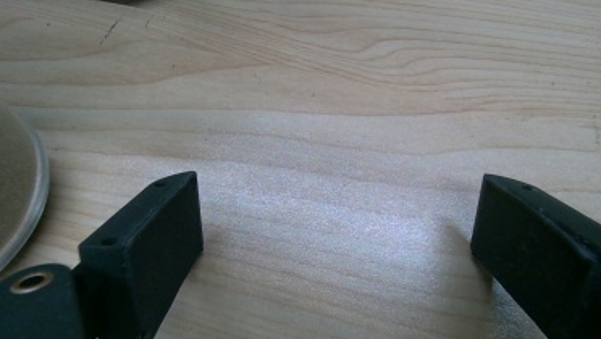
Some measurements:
The camera depth at the point at (309, 272) is 12.6 centimetres.
The camera depth at the point at (406, 331) is 11.8 centimetres.
The camera depth at the point at (267, 89) is 16.9 centimetres.
The camera depth at the point at (81, 159) is 15.2 centimetres.
The camera depth at the point at (68, 8) is 19.8 centimetres.
The camera depth at the point at (275, 171) is 14.6 centimetres.
The vector from the point at (309, 272) to the point at (81, 159) has a length of 10.9 centimetres.
